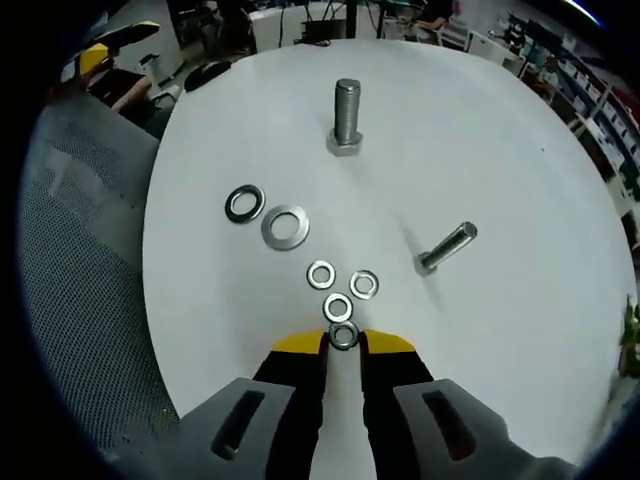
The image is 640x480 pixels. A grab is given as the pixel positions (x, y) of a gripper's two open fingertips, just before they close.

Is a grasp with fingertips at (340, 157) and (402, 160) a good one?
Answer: No

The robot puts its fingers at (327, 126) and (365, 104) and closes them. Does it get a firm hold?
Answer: Yes

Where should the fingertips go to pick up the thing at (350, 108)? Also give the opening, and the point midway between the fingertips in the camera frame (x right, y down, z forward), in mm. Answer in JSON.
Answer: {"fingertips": [[321, 113], [372, 115]], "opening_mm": 41, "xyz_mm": [10, -101, 150]}

